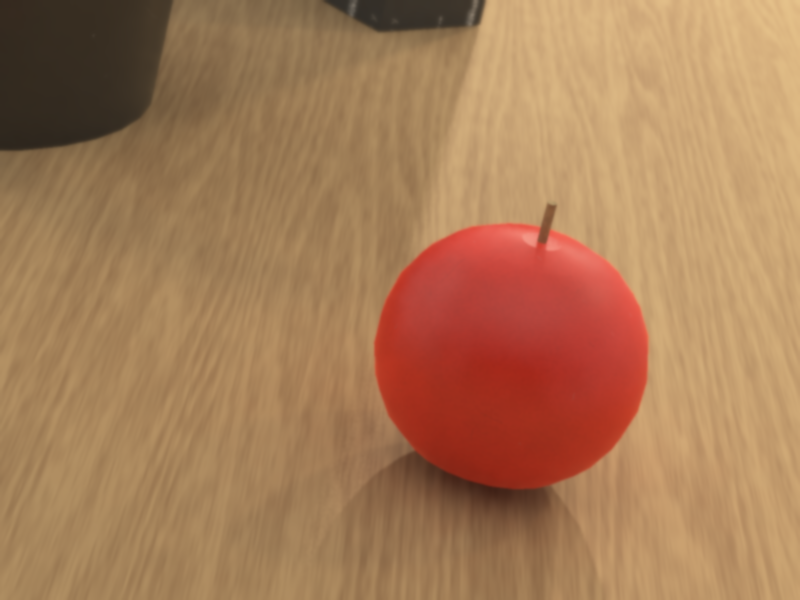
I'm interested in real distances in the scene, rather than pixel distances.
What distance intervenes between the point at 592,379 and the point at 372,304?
0.125 metres

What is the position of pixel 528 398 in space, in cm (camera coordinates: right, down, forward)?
(2.9, 2.3, 50.3)

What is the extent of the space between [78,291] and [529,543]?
0.147 m

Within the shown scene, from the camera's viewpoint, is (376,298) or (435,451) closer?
(435,451)

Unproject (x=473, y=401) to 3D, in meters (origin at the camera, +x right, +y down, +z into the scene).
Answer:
(0.017, 0.023, 0.505)

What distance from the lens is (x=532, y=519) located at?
0.527m

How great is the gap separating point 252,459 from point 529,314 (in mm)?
76

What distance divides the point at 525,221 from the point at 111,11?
0.147m

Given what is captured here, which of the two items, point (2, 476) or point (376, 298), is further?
point (376, 298)

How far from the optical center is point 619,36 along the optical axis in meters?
0.913

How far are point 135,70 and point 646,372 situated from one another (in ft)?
0.765

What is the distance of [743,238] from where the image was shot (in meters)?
0.731

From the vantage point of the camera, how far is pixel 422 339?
0.510m

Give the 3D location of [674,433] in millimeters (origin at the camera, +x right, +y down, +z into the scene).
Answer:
(73, 36, 587)

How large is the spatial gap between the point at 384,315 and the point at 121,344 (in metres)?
0.077

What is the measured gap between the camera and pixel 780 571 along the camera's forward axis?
20.92 inches

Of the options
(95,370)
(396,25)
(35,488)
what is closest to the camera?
(35,488)

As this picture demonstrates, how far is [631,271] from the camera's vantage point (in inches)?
26.90

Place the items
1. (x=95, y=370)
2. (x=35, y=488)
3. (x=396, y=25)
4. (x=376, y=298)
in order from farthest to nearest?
(x=396, y=25)
(x=376, y=298)
(x=95, y=370)
(x=35, y=488)

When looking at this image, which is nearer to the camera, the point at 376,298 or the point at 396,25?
the point at 376,298

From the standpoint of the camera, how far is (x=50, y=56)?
2.141 feet

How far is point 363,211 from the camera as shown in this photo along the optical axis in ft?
2.228

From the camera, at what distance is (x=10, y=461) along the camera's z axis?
498 millimetres
